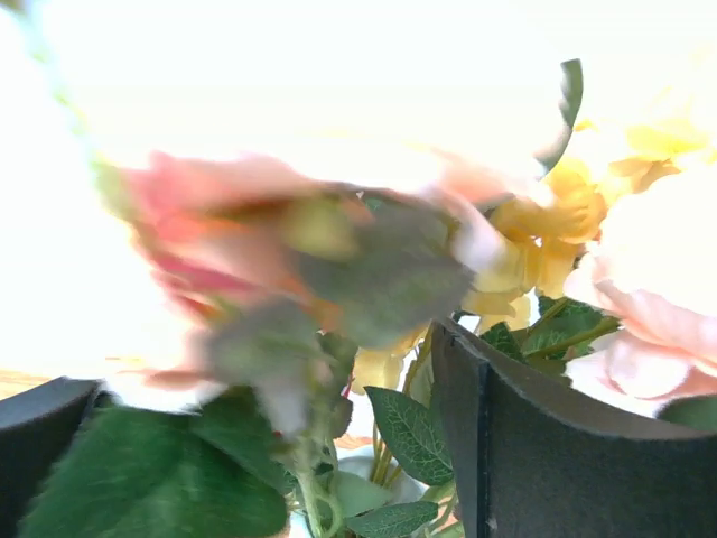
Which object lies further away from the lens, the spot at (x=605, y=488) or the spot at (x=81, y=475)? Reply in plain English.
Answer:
Between the spot at (x=81, y=475) and the spot at (x=605, y=488), the one that lies farther from the camera is the spot at (x=81, y=475).
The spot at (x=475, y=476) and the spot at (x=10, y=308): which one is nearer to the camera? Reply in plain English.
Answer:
Checking the spot at (x=475, y=476) against the spot at (x=10, y=308), the one with less depth is the spot at (x=475, y=476).
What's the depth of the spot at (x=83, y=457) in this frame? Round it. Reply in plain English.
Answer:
Relative to the camera, the spot at (x=83, y=457) sits at a depth of 8cm.
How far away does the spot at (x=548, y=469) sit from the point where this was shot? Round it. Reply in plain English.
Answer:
Relative to the camera, the spot at (x=548, y=469) sits at a depth of 7cm.
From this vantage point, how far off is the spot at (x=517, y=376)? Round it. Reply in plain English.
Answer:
The distance from the camera to the spot at (x=517, y=376) comes out to 10cm.
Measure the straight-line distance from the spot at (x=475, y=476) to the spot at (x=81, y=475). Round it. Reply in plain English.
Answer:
A string stretched from the spot at (x=475, y=476) to the spot at (x=81, y=475) would measure 8cm.
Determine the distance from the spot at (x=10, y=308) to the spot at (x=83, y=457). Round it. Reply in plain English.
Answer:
From the spot at (x=10, y=308) to the spot at (x=83, y=457) it is 55cm.
